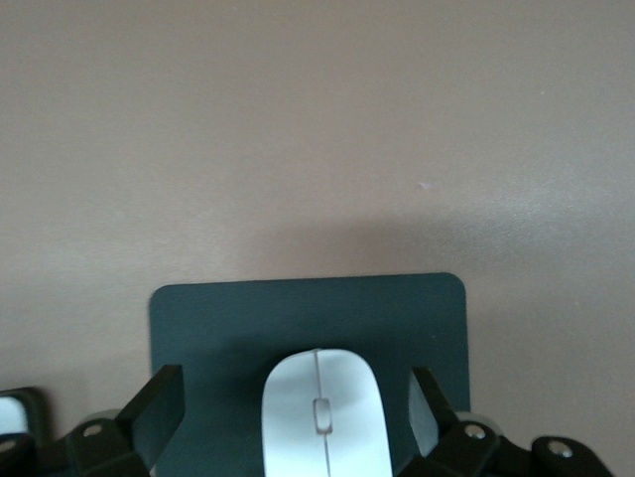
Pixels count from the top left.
I need to line up with the mouse at <322, 413>. How far sideways?
right: 0.4 inches

How far is it, along the gripper's heading, from the fingertips to the mouse at <322, 413>?
0.4 inches

how far up or down should you move the gripper, in its own frame, to line up on the mouse at <322, 413>?
down: 0.7 inches

